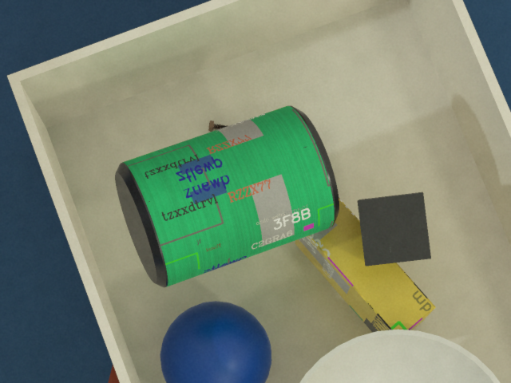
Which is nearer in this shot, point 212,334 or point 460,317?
point 212,334

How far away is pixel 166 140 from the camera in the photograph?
1017 millimetres

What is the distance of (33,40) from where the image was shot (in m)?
1.033

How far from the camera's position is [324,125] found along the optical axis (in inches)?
40.12

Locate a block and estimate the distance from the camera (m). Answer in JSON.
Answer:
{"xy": [394, 229], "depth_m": 0.888}

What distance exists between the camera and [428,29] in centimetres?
100.5

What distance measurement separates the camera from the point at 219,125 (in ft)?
3.329

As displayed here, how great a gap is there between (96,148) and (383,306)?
0.221 meters

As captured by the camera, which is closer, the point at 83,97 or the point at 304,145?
the point at 304,145

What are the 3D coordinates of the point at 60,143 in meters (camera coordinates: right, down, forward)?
(-0.125, -0.031, 1.017)

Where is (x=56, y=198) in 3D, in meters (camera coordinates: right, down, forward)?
(-0.112, 0.004, 0.891)

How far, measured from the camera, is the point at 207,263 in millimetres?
873

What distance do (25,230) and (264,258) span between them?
0.154m

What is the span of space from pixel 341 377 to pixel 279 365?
71mm

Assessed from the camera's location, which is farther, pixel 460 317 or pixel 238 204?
pixel 460 317

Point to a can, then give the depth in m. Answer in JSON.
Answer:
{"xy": [227, 195], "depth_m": 0.860}

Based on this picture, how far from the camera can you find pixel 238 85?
1.024 m

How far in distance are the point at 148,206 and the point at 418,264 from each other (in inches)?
8.78

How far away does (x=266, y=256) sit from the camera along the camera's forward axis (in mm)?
1003
